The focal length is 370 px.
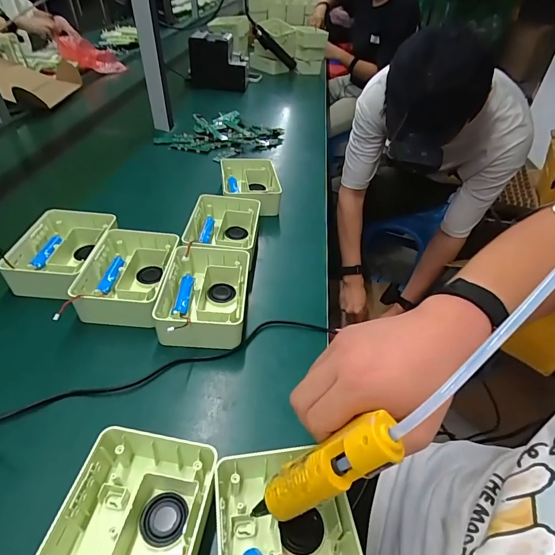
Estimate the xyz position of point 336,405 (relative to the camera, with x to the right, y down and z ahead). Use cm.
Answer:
(4.5, 9.6, 27.8)

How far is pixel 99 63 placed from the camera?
1.381 metres

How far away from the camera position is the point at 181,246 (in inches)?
20.62

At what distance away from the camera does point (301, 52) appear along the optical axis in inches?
57.33

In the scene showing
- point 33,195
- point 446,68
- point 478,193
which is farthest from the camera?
point 33,195

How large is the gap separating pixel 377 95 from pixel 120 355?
823 millimetres

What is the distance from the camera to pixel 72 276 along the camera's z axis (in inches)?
18.26

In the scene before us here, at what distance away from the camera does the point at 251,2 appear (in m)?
2.064

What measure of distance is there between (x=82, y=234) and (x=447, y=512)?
1.898 ft

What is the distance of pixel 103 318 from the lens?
45.9cm

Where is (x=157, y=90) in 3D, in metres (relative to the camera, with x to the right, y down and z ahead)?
(-0.286, -0.449, 0.884)

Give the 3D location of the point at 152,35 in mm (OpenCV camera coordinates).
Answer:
(-272, -525, 800)

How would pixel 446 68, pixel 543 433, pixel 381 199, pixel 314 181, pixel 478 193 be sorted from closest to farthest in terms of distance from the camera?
pixel 543 433 < pixel 446 68 < pixel 314 181 < pixel 478 193 < pixel 381 199

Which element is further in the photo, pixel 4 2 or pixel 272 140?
pixel 4 2

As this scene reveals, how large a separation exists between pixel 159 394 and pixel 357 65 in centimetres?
188.9

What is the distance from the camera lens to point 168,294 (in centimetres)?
48.6

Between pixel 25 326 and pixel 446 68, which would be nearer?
pixel 25 326

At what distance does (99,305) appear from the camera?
1.448 ft

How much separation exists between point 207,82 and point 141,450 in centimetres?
127.8

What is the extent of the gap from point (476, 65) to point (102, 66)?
1.322m

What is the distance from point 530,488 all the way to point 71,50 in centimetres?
169.0

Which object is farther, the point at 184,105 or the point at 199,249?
the point at 184,105

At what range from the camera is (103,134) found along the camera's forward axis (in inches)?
36.95
